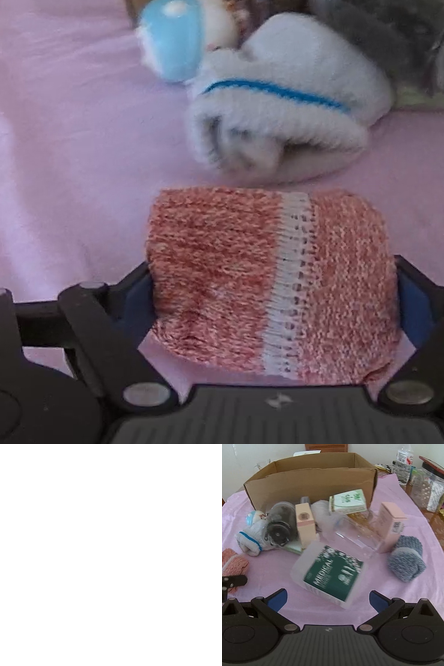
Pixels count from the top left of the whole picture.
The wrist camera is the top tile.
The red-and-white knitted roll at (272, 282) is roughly 0.072 m across.
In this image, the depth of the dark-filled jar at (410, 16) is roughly 0.165 m.
